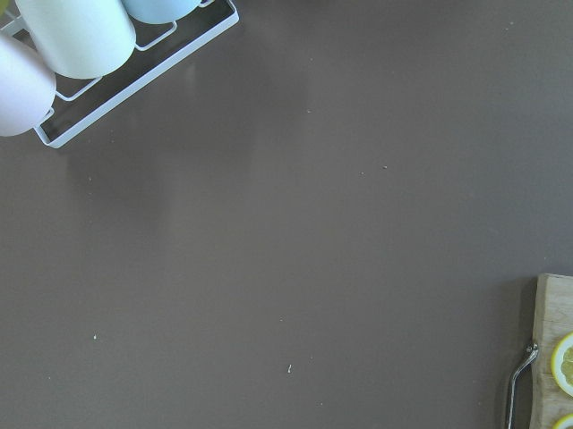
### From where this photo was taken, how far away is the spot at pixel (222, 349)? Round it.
Around 39 centimeters

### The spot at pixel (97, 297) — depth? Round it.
Around 40 centimeters

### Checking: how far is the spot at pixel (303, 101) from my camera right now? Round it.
Around 40 centimeters

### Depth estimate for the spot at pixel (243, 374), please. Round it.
Around 38 centimeters

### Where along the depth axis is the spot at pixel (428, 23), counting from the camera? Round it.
Around 40 centimeters

